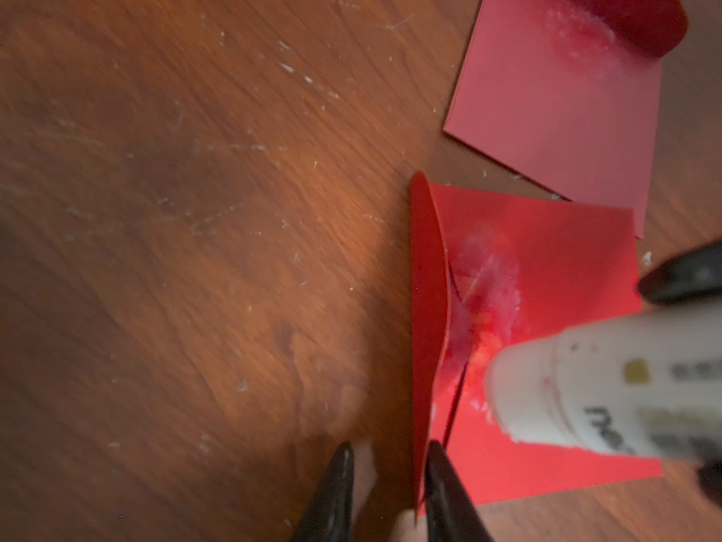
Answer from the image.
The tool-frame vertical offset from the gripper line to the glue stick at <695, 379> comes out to 0.050 metres up.
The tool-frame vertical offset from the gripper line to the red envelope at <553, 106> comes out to 0.092 metres up.
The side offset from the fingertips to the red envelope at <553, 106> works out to 0.078 metres to the right.
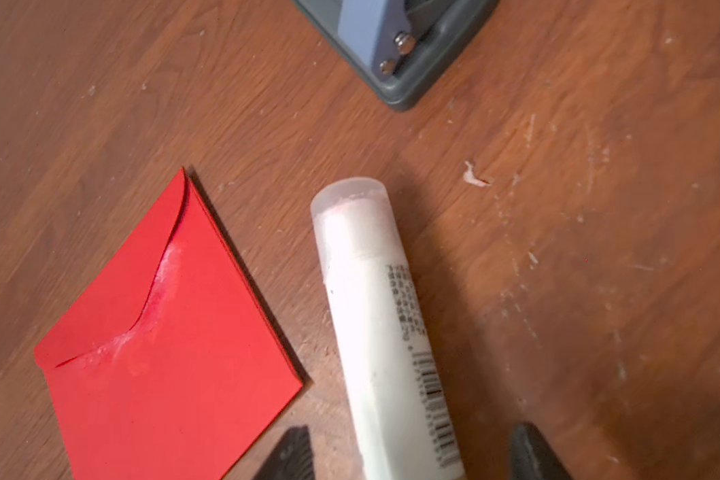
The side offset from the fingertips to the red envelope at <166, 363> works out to 0.097 metres to the left.
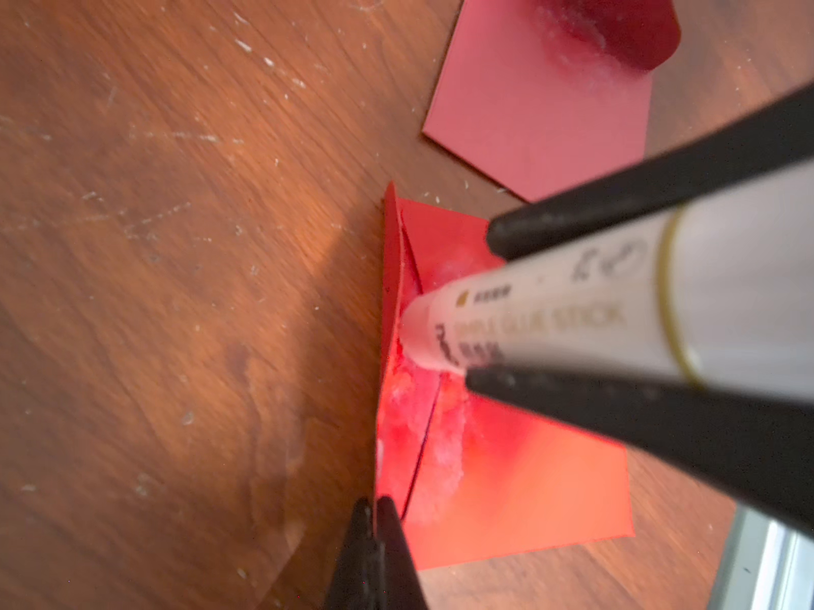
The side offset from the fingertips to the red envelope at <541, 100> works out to 0.073 metres to the right.
